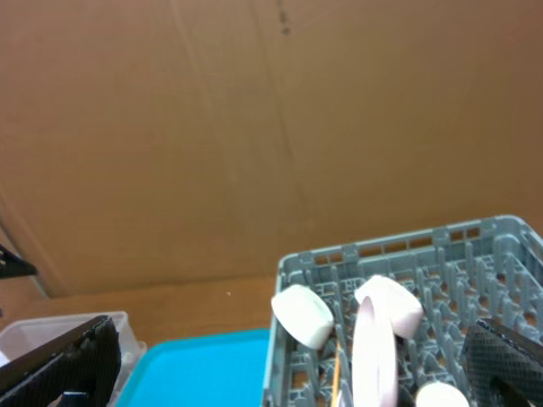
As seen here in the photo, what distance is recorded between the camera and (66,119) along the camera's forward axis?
84.7cm

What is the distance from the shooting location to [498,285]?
645 mm

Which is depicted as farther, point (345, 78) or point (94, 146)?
point (94, 146)

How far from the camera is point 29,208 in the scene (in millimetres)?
1001

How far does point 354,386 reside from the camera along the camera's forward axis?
0.53m

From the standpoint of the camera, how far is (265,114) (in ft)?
2.44

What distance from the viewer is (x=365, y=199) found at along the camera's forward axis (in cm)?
78.6

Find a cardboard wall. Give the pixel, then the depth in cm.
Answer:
(274, 124), 74.9 cm

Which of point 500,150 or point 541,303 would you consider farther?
point 500,150

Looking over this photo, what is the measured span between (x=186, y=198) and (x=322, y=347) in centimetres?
46.0

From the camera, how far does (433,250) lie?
2.395 ft

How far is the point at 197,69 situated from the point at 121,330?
0.54 m

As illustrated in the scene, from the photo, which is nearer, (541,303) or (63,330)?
(541,303)

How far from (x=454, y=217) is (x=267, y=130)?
1.435 feet

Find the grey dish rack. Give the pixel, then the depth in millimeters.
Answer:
[522, 243], 663 millimeters

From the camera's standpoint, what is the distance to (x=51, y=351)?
2.92 inches

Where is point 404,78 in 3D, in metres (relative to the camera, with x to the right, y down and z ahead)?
(0.244, -0.229, 0.657)

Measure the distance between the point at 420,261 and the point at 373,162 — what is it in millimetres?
226

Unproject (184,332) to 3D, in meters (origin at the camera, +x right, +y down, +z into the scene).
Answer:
(-0.190, 0.287, 0.826)
